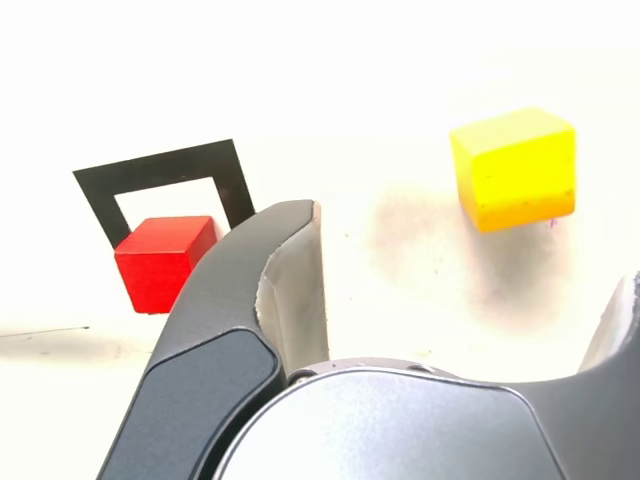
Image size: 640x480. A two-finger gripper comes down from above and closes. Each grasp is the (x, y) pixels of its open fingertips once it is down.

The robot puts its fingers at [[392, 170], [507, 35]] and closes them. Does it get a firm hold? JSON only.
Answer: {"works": false, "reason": "slips"}

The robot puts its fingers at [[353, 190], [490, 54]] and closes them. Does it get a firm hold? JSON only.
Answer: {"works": false, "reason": "slips"}

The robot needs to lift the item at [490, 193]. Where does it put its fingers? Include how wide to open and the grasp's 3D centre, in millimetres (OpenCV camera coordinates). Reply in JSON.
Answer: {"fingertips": [[431, 217], [579, 88]], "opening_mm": 86, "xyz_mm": [89, -40, 189]}

